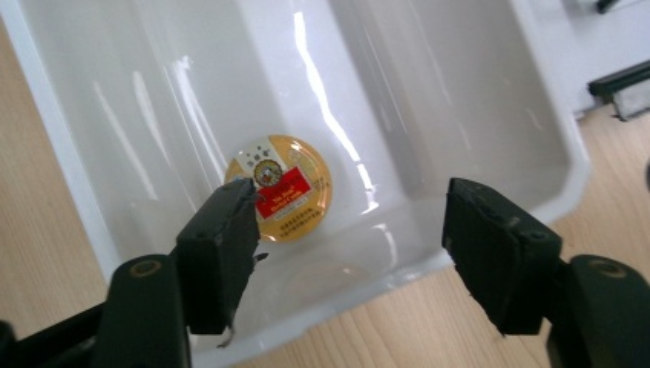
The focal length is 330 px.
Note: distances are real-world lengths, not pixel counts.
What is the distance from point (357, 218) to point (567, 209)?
13.7 cm

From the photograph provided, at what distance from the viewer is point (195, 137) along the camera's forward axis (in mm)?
236

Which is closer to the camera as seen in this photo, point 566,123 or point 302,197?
point 566,123

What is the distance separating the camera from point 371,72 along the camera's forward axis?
0.819ft

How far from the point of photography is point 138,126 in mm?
230

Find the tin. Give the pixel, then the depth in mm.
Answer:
(279,187), 214 mm

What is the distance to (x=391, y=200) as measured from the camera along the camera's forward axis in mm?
246

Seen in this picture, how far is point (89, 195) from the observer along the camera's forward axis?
0.378 feet

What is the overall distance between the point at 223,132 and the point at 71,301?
154 mm

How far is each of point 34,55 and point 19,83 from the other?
161mm

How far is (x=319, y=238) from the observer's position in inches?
9.41

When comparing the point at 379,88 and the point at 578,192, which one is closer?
the point at 578,192

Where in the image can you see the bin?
[474, 98]

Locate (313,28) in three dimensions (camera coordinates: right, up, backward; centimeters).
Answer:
(-0.8, 11.5, -24.7)

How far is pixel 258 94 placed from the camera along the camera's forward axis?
0.792 feet

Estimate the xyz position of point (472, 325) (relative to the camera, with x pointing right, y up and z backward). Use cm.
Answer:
(11.2, -10.7, -24.9)

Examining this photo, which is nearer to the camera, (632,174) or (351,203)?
(351,203)

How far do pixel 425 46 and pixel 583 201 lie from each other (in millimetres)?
175

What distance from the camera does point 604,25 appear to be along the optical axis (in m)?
0.245
